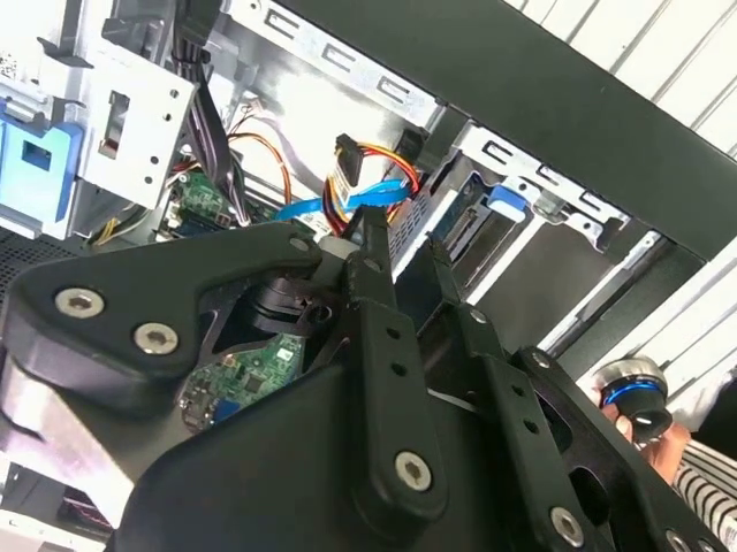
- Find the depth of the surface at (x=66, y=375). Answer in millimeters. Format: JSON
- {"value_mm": 62}
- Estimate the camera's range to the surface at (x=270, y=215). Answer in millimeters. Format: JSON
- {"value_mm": 367}
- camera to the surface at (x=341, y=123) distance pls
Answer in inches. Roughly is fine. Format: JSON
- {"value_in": 13}
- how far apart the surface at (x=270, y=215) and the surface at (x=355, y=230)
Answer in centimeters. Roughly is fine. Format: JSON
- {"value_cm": 24}
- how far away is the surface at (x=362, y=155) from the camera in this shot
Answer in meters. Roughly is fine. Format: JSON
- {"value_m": 0.22}
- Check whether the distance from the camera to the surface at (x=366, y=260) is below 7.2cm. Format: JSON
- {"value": false}
